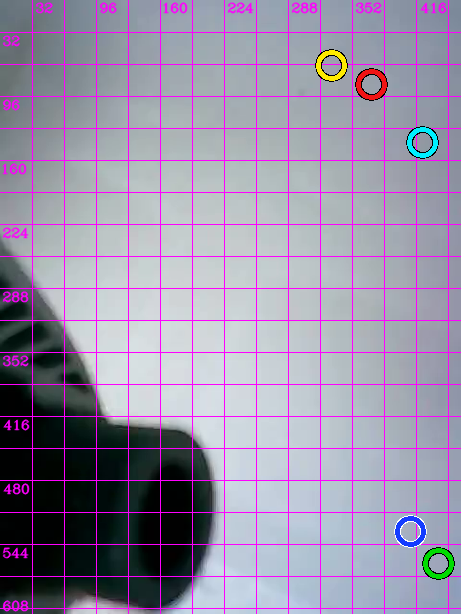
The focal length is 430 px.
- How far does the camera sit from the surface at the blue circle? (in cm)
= 22.6
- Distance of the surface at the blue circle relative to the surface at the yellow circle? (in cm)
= 25.9
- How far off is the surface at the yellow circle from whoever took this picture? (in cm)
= 25.0
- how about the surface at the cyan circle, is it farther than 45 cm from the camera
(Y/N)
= N.
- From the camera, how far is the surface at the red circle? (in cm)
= 25.0
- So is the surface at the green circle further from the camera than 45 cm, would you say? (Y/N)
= N.
